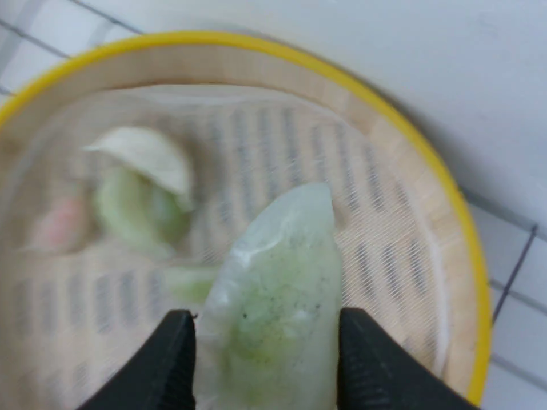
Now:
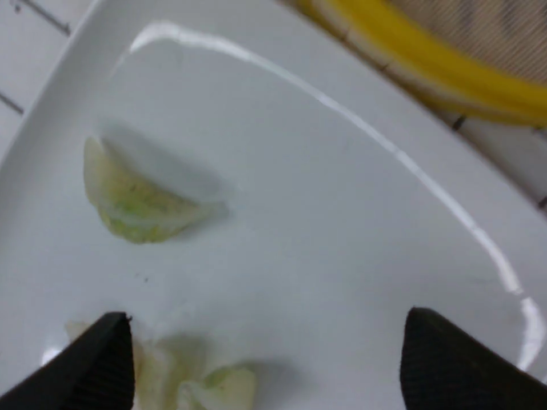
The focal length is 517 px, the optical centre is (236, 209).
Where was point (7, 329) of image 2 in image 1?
out of view
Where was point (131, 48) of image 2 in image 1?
out of view
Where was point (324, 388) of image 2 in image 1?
out of view
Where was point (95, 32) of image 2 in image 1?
out of view
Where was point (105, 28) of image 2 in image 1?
out of view
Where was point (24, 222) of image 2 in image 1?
out of view
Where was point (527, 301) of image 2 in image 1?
out of view
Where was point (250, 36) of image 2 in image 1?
out of view
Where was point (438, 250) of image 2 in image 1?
out of view
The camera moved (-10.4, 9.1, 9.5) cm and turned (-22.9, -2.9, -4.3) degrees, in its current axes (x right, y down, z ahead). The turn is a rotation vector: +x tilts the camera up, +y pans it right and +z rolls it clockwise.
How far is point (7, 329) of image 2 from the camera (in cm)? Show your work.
Same point in image 1: out of view, so can't triangulate
Depth by eye: about 25.7 cm
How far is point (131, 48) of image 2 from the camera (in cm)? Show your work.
Same point in image 1: out of view, so can't triangulate
Depth by eye: about 21.6 cm
